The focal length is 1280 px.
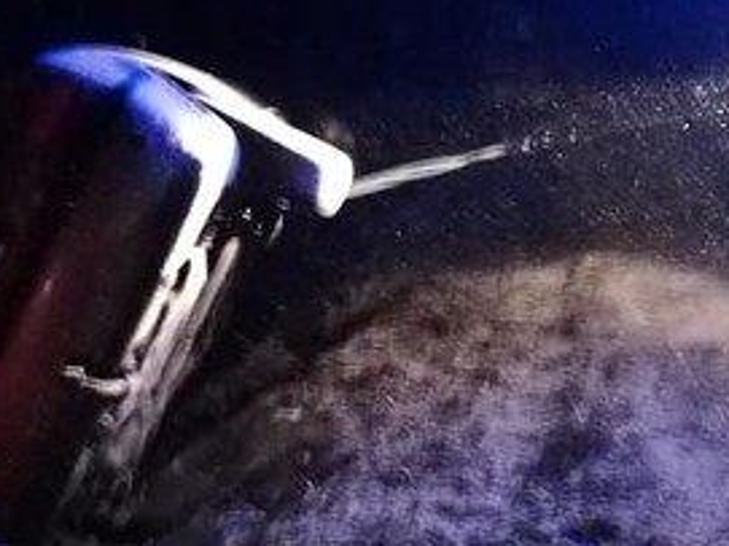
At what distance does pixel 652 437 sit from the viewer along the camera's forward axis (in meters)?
3.96

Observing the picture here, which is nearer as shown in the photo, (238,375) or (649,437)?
(649,437)

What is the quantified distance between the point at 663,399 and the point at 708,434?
0.26m

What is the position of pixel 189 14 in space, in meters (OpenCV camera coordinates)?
(-1.12, -1.66, 8.37)

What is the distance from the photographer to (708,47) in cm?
881

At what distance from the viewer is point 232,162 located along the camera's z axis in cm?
345

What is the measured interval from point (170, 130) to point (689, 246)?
2970mm

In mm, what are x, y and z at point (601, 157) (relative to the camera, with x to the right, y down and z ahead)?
(1234, -602, 6598)

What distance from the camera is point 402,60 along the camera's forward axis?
869 centimetres

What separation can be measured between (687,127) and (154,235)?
4446 mm

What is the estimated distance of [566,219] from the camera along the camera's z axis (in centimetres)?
593

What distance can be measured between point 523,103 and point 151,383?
468 centimetres

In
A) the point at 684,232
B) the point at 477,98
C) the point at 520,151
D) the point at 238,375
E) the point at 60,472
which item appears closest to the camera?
the point at 60,472

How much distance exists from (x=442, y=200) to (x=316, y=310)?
123cm

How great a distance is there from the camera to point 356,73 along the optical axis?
844cm

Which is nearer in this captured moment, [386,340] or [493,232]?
[386,340]

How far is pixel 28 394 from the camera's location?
3241mm

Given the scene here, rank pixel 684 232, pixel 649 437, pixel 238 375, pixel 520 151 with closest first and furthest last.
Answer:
1. pixel 649 437
2. pixel 238 375
3. pixel 684 232
4. pixel 520 151

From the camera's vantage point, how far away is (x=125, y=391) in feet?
11.2

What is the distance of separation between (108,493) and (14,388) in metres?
0.61

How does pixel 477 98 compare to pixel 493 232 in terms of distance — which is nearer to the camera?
pixel 493 232

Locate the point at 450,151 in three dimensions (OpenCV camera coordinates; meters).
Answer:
(0.47, -0.65, 6.92)

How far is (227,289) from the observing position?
162 inches
